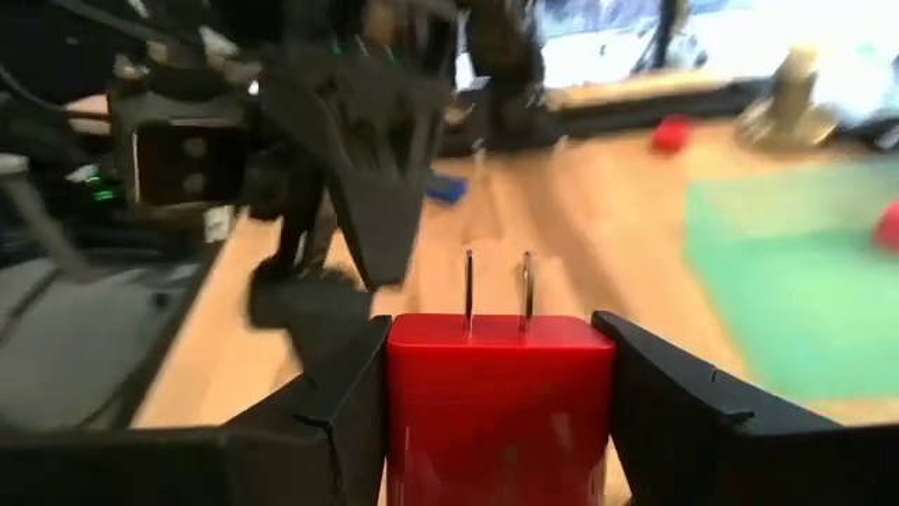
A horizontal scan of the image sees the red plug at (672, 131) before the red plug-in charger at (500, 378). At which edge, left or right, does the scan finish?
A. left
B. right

A.

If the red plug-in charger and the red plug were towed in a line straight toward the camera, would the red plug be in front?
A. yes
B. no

B.

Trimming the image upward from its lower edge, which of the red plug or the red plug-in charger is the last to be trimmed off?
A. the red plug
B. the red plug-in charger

A.

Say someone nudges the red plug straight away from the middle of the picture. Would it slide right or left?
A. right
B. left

A.

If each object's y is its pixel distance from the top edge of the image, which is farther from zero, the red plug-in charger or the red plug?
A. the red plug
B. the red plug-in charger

B.

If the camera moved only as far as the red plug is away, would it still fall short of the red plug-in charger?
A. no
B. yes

A.

